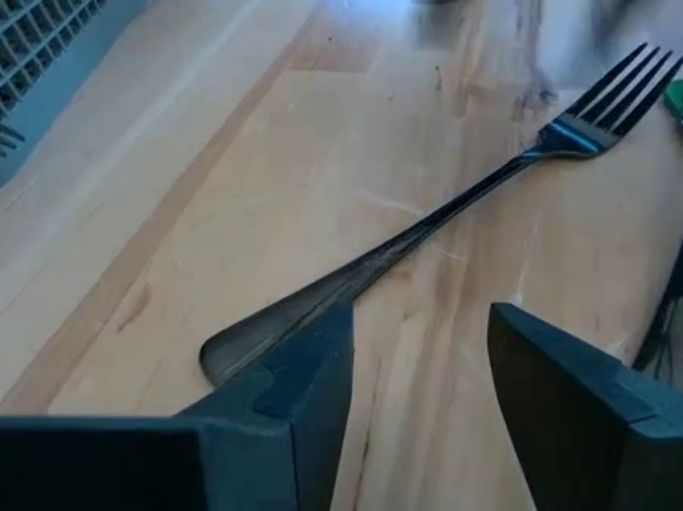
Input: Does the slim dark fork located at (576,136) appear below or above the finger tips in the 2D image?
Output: above
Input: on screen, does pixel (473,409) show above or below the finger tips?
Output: below
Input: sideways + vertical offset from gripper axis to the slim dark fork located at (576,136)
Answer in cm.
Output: right by 7, then up by 3
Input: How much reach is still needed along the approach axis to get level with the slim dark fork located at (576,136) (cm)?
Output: 9
